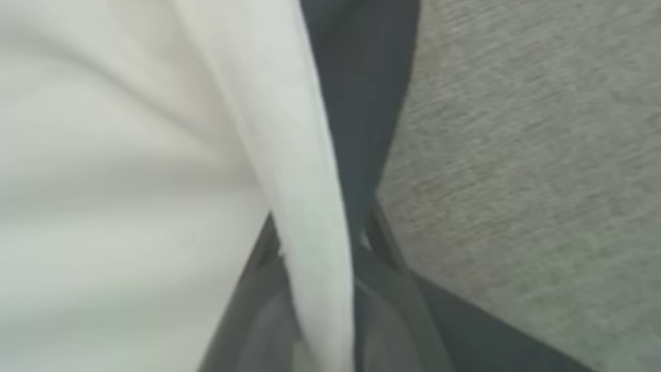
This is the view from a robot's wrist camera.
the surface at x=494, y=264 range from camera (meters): 0.119
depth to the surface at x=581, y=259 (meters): 0.117
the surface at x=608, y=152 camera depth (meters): 0.117
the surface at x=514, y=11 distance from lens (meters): 0.120
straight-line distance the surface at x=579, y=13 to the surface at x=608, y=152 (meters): 0.033
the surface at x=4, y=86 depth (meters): 0.139
